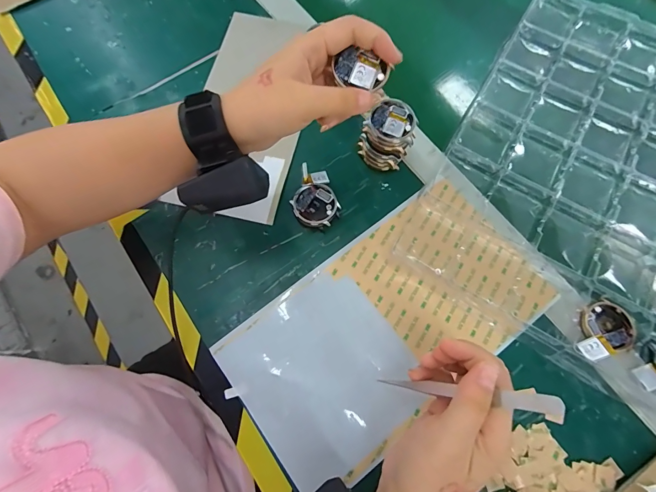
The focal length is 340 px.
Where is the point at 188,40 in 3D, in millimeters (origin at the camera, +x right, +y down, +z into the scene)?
(-180, -265, 440)

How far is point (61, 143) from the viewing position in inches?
10.49

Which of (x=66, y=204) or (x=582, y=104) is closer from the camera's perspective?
(x=66, y=204)

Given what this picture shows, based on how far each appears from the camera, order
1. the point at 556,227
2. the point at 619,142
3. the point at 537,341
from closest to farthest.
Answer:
the point at 537,341
the point at 556,227
the point at 619,142

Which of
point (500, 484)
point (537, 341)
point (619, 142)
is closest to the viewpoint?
point (500, 484)

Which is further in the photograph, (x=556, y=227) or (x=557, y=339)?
(x=556, y=227)

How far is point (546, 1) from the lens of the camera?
0.450 m

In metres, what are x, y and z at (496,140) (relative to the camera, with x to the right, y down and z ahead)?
(0.189, -0.119, 0.385)

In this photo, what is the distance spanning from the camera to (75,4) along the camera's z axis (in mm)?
464

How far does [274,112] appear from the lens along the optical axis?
0.247 m

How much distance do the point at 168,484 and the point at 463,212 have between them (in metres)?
0.343

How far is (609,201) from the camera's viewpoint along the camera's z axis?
1.194 ft

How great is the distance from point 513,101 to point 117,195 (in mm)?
445

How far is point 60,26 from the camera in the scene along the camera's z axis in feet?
1.490

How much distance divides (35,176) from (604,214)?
52.9 cm

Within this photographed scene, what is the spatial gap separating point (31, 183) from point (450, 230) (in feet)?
1.231

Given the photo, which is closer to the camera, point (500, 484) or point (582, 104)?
point (500, 484)

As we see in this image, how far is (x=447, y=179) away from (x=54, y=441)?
38.3cm

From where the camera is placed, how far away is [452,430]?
0.203 metres

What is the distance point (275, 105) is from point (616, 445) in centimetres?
39.9

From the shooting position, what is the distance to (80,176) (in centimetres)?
28.1

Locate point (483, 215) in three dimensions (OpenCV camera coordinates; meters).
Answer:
(0.164, -0.033, 0.361)

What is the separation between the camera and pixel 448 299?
334 mm
